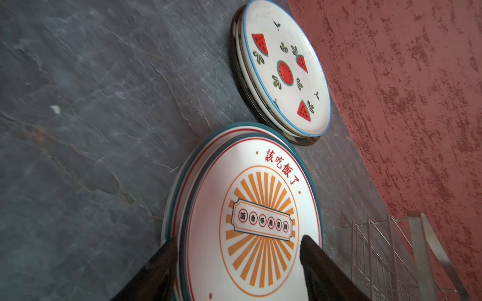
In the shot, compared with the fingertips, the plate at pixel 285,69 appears higher.
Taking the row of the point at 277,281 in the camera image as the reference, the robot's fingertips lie above it.
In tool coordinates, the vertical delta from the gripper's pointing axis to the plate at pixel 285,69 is 2.9 inches up.
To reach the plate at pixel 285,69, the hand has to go right.
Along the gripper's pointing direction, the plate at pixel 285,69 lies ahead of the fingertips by 8.8 inches.
